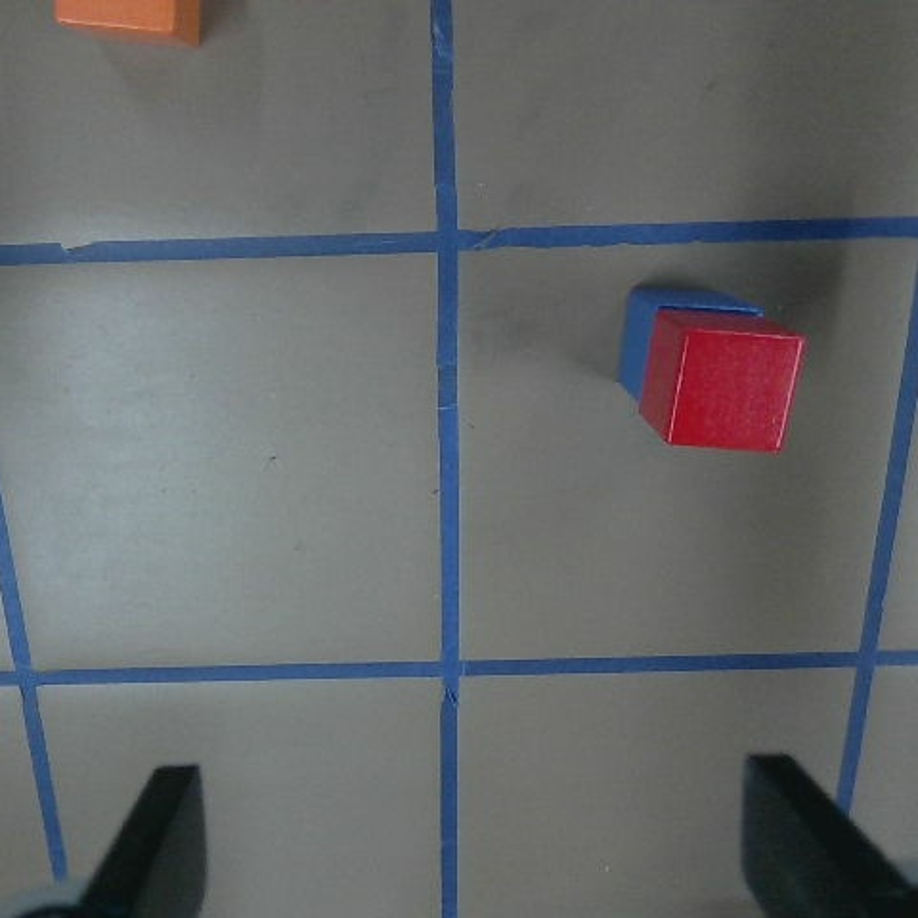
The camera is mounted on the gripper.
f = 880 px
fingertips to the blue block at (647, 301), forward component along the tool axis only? Approximately 0.263 meters.
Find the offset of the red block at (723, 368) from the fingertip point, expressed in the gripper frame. Roughly 0.117 meters to the right, 0.077 meters up and 0.205 meters forward.
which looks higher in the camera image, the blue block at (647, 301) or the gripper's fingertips In the camera image, the blue block at (647, 301) appears higher than the gripper's fingertips.
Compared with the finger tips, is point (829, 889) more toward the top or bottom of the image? Point (829, 889) is closer to the bottom edge than the finger tips.
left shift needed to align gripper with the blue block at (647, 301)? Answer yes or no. No.
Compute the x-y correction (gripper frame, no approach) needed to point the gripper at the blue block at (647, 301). To line the gripper up with the blue block at (647, 301) in its own frame, it should move 0.101 meters to the right and 0.108 meters up.
